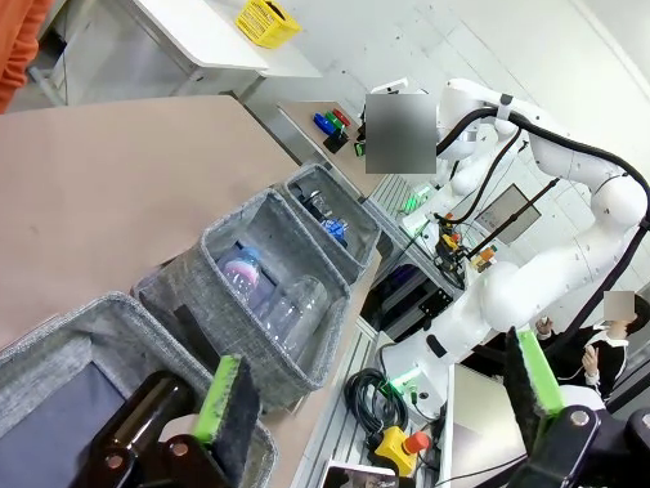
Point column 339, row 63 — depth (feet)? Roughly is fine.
11 feet
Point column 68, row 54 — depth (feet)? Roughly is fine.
6 feet
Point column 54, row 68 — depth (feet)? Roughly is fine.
7 feet
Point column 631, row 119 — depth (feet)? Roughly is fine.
9 feet
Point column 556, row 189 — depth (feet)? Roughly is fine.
11 feet
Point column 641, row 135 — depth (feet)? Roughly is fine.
9 feet
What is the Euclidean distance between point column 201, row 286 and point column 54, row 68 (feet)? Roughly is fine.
7 feet
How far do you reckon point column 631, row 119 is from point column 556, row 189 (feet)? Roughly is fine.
3 feet
